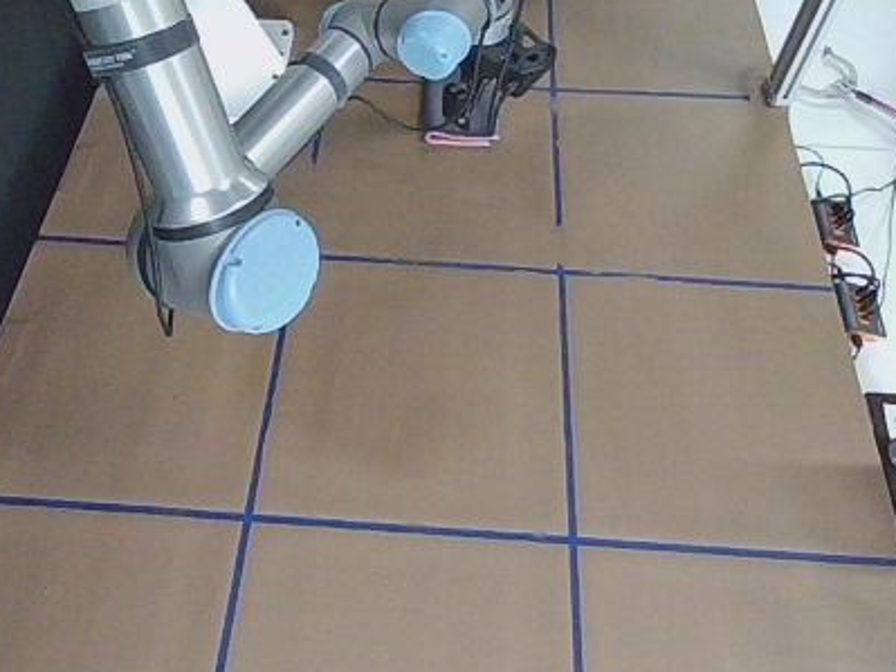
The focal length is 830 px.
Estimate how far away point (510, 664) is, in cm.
92.7
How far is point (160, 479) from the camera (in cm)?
105.0
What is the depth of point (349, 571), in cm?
98.2
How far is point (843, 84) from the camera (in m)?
1.601
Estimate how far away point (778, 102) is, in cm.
141.4
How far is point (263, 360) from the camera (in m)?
1.150
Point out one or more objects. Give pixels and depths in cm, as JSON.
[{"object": "pink towel", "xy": [436, 138], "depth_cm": 137.8}, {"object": "orange black connector box", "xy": [834, 216], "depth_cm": 138.1}, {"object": "reacher grabber stick", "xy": [847, 86], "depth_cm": 159.4}]
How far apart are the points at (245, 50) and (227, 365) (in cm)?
58.1
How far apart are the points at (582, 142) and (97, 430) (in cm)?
87.6
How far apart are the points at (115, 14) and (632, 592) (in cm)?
81.9
